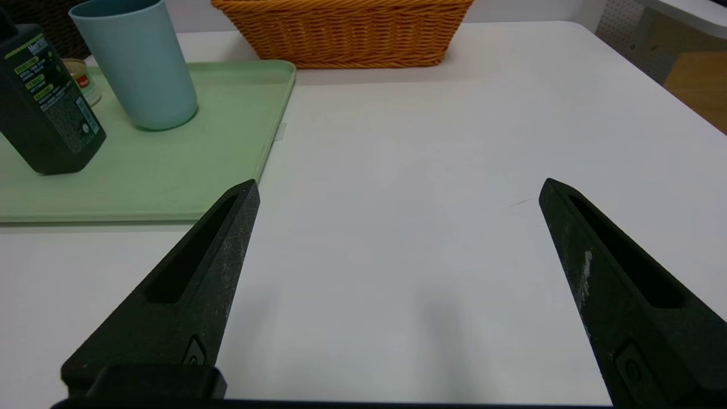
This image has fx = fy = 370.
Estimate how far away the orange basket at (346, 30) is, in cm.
42.2
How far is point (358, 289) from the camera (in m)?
0.22
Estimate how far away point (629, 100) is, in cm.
37.5
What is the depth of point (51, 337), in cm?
20.5
